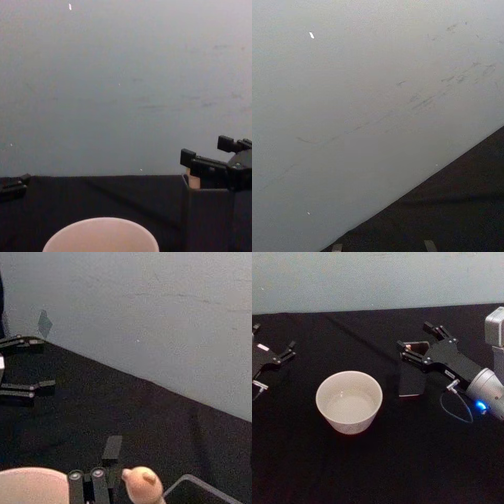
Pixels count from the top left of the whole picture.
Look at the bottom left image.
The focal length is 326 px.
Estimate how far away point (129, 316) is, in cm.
62.6
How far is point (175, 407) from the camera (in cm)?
54.0
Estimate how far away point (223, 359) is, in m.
0.517
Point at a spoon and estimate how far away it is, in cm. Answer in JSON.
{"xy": [143, 489], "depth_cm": 16.9}
